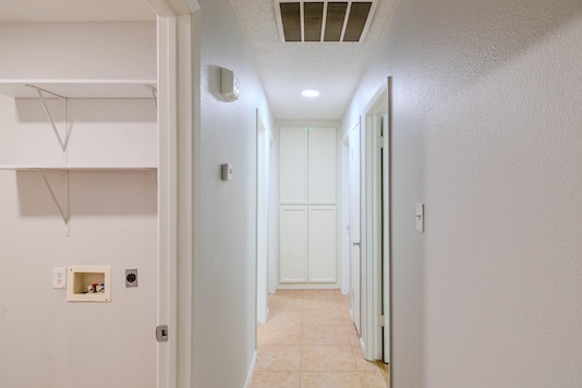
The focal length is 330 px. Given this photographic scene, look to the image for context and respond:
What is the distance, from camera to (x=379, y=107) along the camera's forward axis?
2375 mm

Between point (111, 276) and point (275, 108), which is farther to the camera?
point (275, 108)

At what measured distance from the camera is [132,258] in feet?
6.58

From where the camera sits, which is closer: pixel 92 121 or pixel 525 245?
pixel 525 245

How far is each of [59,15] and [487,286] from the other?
245 centimetres

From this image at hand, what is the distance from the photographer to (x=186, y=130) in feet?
3.75

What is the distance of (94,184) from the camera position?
79.0 inches

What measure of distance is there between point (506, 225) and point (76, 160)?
2.20 metres

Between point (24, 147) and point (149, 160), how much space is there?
0.73m

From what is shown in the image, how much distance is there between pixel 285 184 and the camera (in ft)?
15.3

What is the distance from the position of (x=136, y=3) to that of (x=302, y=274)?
3699 millimetres

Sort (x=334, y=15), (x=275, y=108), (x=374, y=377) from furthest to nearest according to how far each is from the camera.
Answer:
(x=275, y=108)
(x=374, y=377)
(x=334, y=15)

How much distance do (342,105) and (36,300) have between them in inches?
130

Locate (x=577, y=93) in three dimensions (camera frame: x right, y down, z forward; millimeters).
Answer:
(543, -191, 596)

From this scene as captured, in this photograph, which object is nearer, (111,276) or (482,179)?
(482,179)

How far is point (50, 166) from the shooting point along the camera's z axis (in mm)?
1837

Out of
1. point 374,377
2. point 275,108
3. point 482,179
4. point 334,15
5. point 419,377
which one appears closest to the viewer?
point 482,179

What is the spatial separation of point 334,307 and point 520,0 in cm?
363

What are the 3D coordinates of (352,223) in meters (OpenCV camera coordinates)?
(0.65, 0.32, 3.40)

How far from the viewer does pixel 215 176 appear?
4.86 feet

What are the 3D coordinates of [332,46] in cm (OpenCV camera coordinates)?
(30, -104, 230)

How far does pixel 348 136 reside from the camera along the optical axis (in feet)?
12.4

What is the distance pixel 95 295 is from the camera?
6.52 feet
